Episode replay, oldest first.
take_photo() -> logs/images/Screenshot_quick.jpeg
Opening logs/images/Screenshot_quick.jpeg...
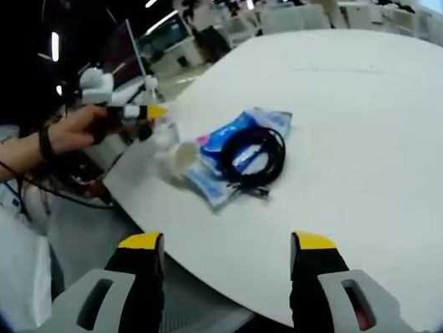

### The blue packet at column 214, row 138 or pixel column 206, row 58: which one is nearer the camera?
The blue packet at column 214, row 138.

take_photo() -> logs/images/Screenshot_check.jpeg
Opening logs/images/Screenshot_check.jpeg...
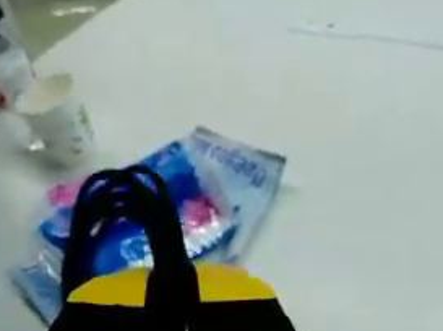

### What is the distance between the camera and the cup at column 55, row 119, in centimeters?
28 cm.

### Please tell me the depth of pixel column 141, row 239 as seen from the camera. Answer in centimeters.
24 cm.

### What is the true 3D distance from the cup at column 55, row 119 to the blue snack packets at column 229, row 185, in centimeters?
16 cm.

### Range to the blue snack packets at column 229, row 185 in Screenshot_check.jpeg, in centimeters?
27 cm.

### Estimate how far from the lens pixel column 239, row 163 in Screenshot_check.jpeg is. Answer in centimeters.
27 cm.

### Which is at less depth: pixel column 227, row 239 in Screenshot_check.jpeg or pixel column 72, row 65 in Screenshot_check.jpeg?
Pixel column 227, row 239 in Screenshot_check.jpeg.

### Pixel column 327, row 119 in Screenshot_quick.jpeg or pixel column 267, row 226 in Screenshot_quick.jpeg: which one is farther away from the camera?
Pixel column 327, row 119 in Screenshot_quick.jpeg.

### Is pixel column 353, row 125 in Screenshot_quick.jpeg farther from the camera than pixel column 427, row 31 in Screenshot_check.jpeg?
No.

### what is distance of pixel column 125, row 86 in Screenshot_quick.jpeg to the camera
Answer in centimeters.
62 cm.

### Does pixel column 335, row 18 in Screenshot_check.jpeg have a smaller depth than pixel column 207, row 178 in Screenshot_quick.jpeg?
No.

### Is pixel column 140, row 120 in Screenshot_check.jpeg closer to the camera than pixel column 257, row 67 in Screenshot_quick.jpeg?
Yes.

